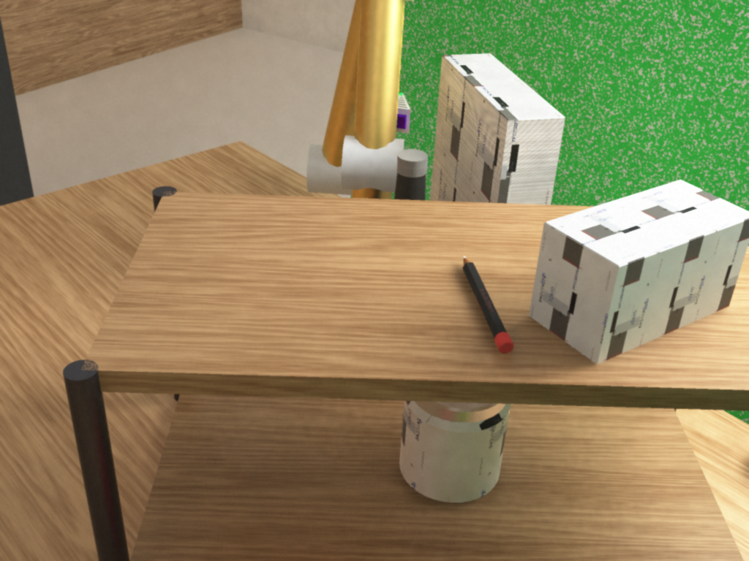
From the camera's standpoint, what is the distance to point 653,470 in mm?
782

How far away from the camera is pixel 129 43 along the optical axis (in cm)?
431.8

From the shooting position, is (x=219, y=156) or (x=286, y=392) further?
(x=219, y=156)

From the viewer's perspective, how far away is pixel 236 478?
2.467ft

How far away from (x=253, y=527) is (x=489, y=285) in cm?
28.2

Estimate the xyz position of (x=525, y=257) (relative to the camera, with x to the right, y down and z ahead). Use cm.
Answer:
(11.9, -1.8, 67.6)

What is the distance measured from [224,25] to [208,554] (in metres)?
4.535

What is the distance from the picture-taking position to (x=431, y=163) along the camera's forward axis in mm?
1483

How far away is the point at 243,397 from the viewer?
84.7 centimetres

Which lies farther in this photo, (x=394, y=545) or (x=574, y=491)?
(x=574, y=491)

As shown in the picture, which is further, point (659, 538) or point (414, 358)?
point (659, 538)

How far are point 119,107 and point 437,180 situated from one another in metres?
3.120

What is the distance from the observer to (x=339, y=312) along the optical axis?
0.600m

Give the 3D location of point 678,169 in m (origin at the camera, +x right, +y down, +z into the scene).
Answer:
(0.400, -0.147, 1.124)

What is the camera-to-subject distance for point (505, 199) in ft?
2.715

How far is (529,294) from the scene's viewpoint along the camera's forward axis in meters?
0.629

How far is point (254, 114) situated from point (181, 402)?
10.196ft
